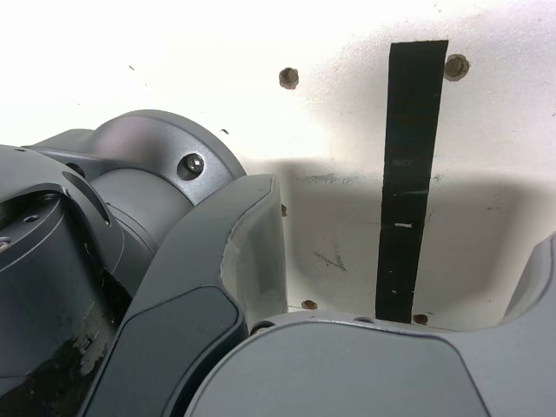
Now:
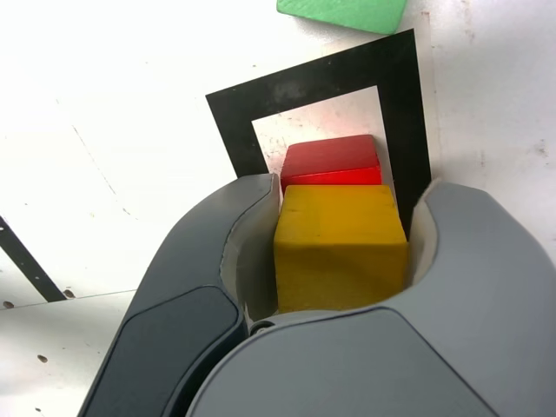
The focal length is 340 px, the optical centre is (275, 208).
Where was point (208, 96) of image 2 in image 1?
out of view
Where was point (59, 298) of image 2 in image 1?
[398, 319]
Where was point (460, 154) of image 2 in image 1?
out of view
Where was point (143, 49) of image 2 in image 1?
out of view
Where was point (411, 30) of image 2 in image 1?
out of view
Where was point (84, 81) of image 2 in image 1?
out of view
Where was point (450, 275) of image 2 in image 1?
moved
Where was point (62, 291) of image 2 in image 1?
[414, 314]
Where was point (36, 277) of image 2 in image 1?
[393, 290]
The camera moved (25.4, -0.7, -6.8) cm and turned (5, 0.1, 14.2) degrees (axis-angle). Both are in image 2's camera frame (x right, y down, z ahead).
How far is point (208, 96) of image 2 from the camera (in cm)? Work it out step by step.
Match in image 1: out of view, so can't triangulate
Depth by eye ≈ 16.5 cm
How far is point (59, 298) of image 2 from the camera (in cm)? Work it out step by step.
Match in image 1: (398, 319)
Lens distortion: small
Corrected for the turn = (398, 319) rotated by (-5, -0.1, -14.2) degrees = (429, 317)
Parallax in x = 429 - 59 = 370 px
Pixels from centre = 429 - 275 = 154 px
Depth = (focal length × move right - pixels from centre × move ahead) / parallax = (340 × 25.4 - 154 × (-6.8)) / 370 = (8636 - (-1047.2)) / 370 = 9683.2 / 370 = 26.2 cm
